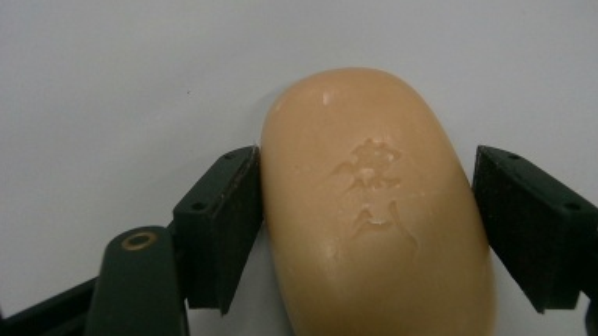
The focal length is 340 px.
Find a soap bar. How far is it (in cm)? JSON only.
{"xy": [380, 250], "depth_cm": 7.3}
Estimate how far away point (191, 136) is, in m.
0.117
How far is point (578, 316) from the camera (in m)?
0.087
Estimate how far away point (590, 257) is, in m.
0.063
